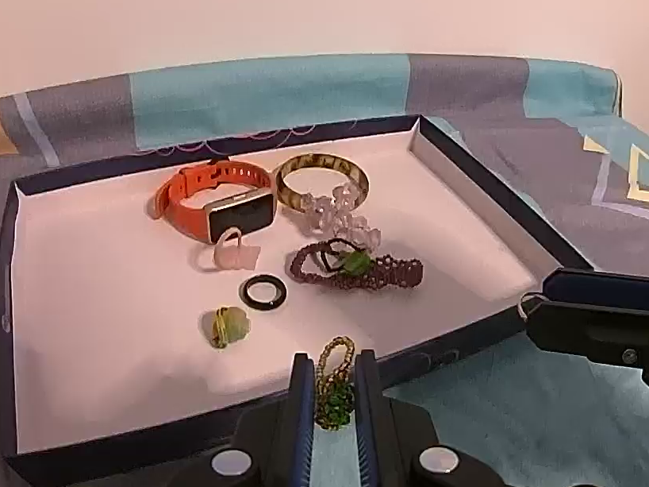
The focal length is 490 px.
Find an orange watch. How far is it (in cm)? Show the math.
Position in the image: (248, 212)
Edges: (152, 215), (273, 189)
Apparent span = sqrt((273 - 152)^2 + (215 - 189)^2) = 124 px
True span ≈ 7.4 cm
Depth = focal length * true span / apparent span = 490 * 7.4 / 124 = 29.2 cm
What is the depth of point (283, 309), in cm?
24.3
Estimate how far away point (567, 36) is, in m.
0.523
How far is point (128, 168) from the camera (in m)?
0.286
